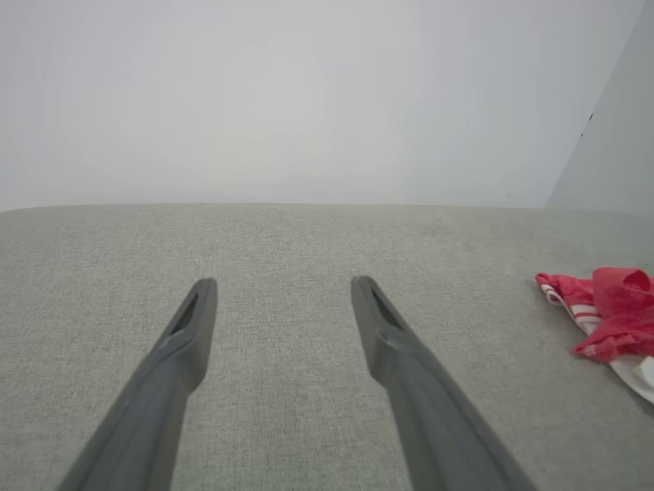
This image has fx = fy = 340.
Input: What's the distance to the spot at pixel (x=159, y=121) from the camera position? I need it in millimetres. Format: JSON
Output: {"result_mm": 491}
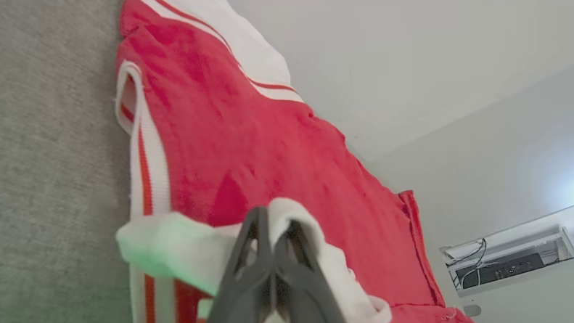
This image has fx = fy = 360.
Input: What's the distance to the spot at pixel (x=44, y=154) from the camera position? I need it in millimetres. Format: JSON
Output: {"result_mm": 119}
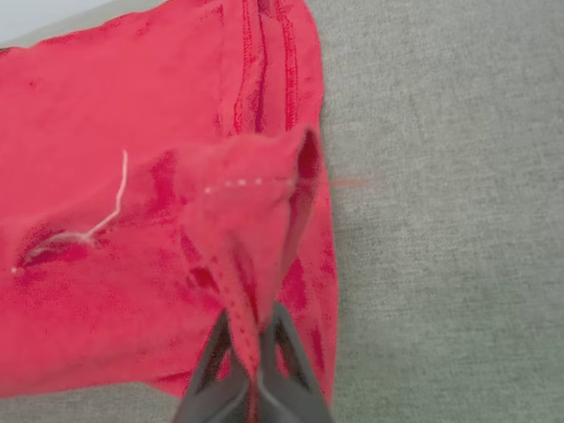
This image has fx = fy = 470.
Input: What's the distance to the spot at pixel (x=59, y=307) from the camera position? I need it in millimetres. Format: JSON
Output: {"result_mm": 187}
